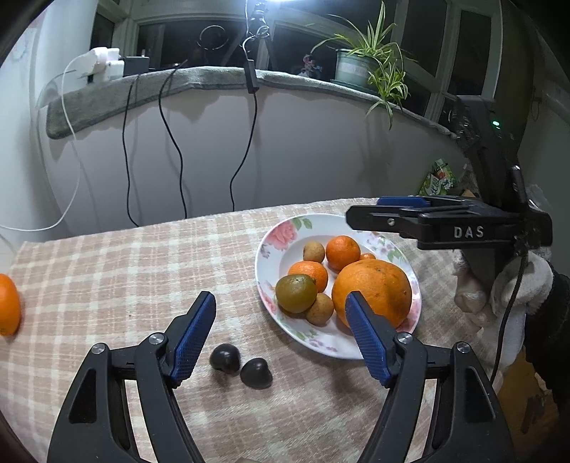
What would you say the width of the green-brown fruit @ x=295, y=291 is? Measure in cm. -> ~3.3 centimeters
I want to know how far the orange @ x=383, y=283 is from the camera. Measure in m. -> ~0.156 meters
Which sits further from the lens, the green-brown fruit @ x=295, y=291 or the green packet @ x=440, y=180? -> The green packet
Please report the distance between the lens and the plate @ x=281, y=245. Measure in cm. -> ~23.3 centimeters
